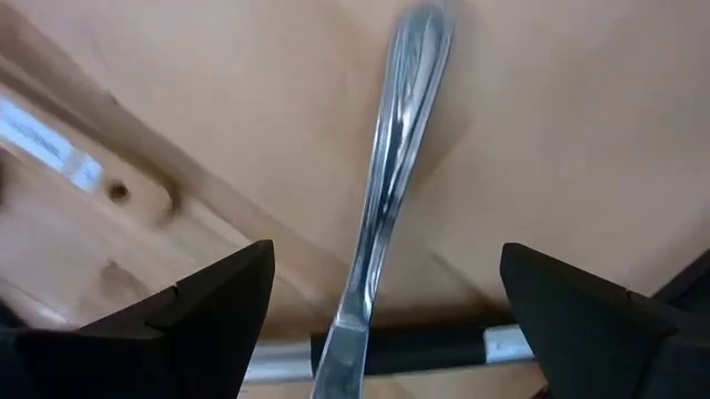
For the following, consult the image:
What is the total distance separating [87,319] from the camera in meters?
0.152

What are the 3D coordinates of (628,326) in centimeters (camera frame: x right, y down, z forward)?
(4.8, 2.2, 6.3)

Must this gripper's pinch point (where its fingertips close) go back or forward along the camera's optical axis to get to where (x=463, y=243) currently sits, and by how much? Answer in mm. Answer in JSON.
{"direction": "forward", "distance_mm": 31}

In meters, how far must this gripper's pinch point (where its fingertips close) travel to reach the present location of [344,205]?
0.037

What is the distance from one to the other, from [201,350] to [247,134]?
8.4 centimetres

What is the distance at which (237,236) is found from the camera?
0.464ft

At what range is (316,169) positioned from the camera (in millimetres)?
135

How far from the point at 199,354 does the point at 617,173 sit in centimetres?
14.9

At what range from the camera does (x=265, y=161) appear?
0.439 ft

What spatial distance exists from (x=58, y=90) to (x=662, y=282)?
0.800 feet

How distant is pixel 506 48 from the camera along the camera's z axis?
123 mm

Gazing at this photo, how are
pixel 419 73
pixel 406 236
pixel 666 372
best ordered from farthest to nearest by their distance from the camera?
1. pixel 406 236
2. pixel 419 73
3. pixel 666 372

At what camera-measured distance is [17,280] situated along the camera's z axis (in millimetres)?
148

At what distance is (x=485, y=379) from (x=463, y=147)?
10.2 centimetres

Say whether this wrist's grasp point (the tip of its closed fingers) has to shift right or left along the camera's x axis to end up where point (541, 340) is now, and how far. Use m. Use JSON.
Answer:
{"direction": "right", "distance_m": 0.035}

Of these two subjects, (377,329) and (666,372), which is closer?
(666,372)

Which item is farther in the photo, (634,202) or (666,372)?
(634,202)

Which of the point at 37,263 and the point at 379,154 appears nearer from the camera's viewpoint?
the point at 379,154

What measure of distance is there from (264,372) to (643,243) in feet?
0.517

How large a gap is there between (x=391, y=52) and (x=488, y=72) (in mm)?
35

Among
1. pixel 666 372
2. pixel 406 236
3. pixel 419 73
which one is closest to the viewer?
pixel 666 372

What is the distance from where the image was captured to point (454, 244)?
0.462 ft

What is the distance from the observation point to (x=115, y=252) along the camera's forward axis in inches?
5.66

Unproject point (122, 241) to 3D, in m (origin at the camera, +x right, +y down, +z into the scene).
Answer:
(-0.094, 0.015, 0.142)

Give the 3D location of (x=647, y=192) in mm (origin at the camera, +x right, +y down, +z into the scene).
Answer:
(110, -4, 135)

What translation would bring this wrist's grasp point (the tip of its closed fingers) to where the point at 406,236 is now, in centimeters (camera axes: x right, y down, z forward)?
(0.9, -0.6, 3.1)

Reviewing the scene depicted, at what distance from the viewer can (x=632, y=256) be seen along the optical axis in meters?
0.141
